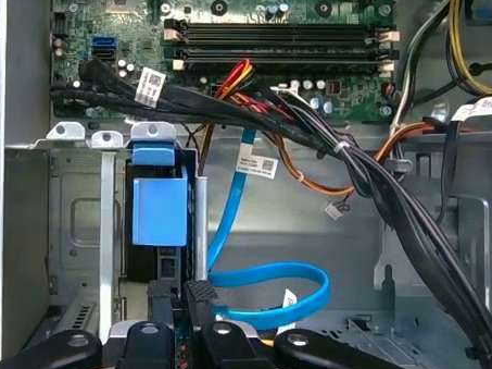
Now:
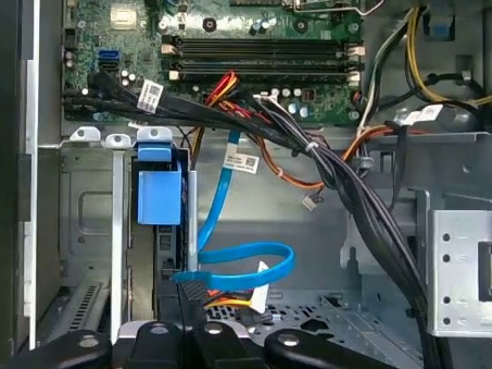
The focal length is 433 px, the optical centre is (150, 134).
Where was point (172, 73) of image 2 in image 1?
[176, 62]
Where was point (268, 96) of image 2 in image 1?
[288, 88]
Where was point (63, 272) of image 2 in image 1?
[52, 289]
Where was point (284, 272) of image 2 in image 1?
[318, 306]
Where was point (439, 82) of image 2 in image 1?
[483, 72]
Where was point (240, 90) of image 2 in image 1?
[255, 82]
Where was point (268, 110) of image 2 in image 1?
[289, 104]
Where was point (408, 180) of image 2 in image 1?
[458, 185]
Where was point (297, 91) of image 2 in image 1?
[320, 83]
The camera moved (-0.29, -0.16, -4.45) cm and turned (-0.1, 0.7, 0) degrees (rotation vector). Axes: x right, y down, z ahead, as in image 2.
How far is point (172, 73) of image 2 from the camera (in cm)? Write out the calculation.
Match in image 1: (176, 62)
Lens distortion: small
With the camera's turn undone = (176, 62) rotated by (0.1, -0.7, 0) degrees = (171, 61)
Parallax in y = 61 - 73 = -12 px
Pixels from centre = 61 - 134 = -73 px
Depth = (focal length × move down - pixels from centre × move ahead) / parallax = (433 × (-0.16) - (-73) × (-4.45)) / (-12) = (-69.28 - 324.85) / (-12) = -394.13 / (-12) = 32.8 cm
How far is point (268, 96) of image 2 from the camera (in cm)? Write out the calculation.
Match in image 1: (288, 88)
Lens distortion: small
With the camera's turn undone = (288, 88) rotated by (0.1, -0.7, 0) degrees = (282, 87)
Parallax in x = 282 - 268 = 14 px
Pixels from centre = 282 - 150 = 132 px
Depth = (focal length × move right - pixels from centre × move ahead) / parallax = (433 × (-0.29) - 132 × (-4.45)) / 14 = (-125.57 - (-587.4)) / 14 = 461.83 / 14 = 33.0 cm
